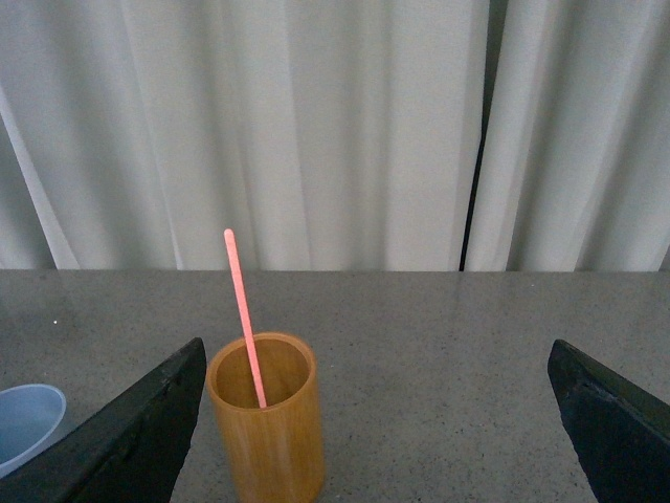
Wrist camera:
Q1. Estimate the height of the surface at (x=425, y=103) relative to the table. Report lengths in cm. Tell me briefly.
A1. It's 25.1 cm up.

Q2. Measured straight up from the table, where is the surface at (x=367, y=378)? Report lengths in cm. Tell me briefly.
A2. Its height is 0.0 cm.

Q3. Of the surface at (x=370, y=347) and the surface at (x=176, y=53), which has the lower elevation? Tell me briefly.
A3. It's the surface at (x=370, y=347).

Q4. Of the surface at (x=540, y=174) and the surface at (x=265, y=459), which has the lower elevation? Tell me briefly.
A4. It's the surface at (x=265, y=459).

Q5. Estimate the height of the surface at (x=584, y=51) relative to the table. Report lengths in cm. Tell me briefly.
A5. It's 30.8 cm up.

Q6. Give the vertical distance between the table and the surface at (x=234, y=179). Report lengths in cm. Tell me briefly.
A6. Its height is 13.6 cm.

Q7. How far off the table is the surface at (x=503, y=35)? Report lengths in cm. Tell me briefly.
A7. Its height is 32.7 cm.

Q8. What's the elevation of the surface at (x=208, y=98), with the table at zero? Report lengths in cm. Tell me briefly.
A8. Its height is 25.6 cm.

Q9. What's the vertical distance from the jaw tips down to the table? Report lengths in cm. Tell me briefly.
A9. The tips are 27.9 cm up.

